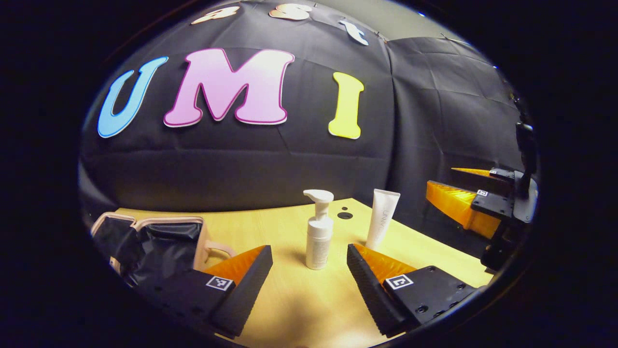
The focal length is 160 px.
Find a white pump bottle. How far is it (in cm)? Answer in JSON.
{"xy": [320, 223], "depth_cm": 24.2}
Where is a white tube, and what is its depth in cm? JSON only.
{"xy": [385, 197], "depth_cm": 30.1}
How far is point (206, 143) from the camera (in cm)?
35.1
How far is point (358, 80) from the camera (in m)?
0.518
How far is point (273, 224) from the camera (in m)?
0.461
